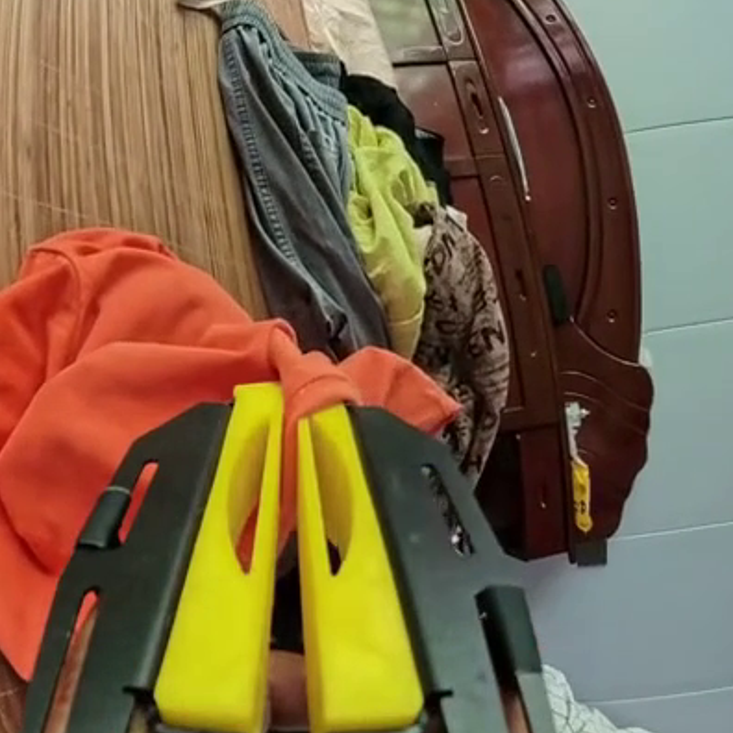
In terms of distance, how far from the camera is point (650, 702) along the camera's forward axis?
1.397 meters

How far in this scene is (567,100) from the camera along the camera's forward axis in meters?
1.382

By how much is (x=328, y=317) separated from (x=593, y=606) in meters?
1.423

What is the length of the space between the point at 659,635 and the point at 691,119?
1.572m

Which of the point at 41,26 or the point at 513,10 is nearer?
the point at 41,26

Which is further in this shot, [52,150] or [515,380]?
[515,380]

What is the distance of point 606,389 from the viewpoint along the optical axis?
1.387 meters

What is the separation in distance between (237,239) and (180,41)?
0.773ft

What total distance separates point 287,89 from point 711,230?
1.348m

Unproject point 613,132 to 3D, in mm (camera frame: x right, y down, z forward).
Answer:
(730, -674, 1366)

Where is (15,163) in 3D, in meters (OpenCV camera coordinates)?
(-0.215, -0.133, 0.267)

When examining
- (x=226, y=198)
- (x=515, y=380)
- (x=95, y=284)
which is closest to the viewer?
(x=95, y=284)

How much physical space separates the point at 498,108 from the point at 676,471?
1136 mm

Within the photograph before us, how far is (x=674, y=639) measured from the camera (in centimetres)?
138.6

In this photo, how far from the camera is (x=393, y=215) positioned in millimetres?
686

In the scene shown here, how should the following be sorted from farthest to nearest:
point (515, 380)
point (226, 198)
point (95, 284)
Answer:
point (515, 380) > point (226, 198) > point (95, 284)

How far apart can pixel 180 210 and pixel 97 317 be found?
22.0cm

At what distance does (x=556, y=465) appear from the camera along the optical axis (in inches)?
51.60

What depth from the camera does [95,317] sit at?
26.4 cm

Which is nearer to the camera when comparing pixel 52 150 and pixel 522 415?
pixel 52 150

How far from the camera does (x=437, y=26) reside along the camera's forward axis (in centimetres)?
133.5

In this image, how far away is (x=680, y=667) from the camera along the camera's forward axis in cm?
137.5

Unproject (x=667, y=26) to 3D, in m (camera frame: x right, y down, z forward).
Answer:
(0.997, -1.079, 1.346)
